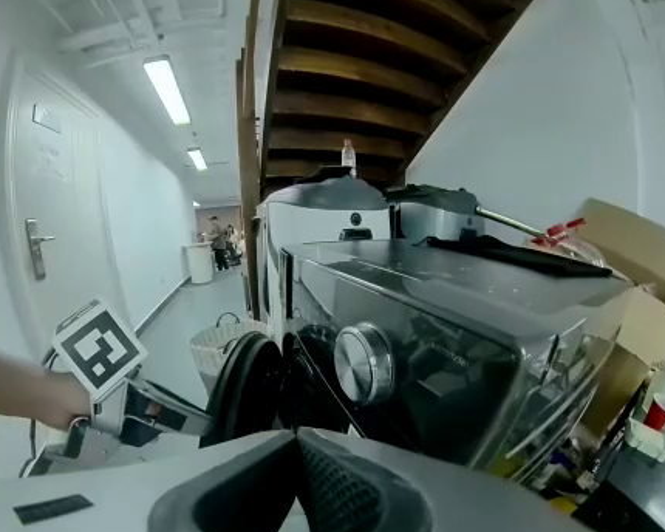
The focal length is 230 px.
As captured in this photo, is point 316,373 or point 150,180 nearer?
point 316,373

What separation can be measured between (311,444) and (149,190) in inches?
138.63

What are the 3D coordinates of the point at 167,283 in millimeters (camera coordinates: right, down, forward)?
(-2327, 174, 2843)

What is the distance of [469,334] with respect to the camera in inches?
4.39

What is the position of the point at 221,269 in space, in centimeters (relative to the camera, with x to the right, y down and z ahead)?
(-207.6, 2.2, 413.4)

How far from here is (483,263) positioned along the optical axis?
317mm

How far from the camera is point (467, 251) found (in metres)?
0.448

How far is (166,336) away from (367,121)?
2413 mm

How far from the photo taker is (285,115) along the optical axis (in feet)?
4.507

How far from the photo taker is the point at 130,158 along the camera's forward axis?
197.5 cm

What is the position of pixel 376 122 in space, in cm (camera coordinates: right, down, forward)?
(32.2, -100.8, 158.3)

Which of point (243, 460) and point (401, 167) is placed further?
point (401, 167)

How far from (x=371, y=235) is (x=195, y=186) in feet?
13.905

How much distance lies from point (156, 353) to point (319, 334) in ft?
6.313

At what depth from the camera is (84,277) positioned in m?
1.103

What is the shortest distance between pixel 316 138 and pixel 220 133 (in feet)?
8.420

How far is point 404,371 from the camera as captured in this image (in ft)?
0.482

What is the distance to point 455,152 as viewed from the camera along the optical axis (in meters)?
1.581

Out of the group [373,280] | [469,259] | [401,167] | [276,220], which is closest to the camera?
[373,280]

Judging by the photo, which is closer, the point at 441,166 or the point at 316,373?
the point at 316,373

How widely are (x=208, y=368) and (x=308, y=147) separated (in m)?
1.560

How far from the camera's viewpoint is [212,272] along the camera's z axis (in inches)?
157.87

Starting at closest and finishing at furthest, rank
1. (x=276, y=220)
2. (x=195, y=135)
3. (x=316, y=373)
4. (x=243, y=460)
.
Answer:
(x=243, y=460)
(x=316, y=373)
(x=276, y=220)
(x=195, y=135)
